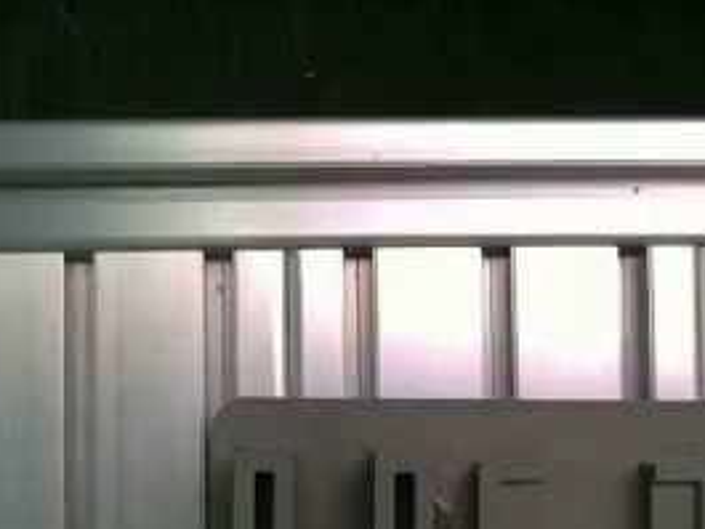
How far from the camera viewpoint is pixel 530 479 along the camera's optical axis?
27.7cm

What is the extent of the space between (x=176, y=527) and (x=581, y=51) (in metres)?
0.94

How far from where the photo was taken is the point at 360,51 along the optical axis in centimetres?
112.5

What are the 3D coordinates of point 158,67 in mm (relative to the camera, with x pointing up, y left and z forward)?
(200, 199, 1119)

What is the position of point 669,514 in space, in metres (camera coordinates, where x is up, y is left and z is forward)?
(-0.068, -0.086, 0.278)

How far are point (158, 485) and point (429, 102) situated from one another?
0.87 m

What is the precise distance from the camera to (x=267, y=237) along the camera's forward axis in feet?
1.00

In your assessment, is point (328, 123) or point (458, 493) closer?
point (458, 493)

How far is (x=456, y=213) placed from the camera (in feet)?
1.00

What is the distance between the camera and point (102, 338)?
0.980ft

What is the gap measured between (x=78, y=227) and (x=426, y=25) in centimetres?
87.4

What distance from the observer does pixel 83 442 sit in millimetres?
294

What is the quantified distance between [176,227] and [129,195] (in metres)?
0.02

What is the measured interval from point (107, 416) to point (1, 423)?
0.03 m

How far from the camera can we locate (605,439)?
11.40 inches

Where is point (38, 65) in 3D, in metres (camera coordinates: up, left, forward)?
(0.202, 0.322, 1.118)

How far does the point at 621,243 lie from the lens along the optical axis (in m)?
0.31

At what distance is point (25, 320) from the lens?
299mm
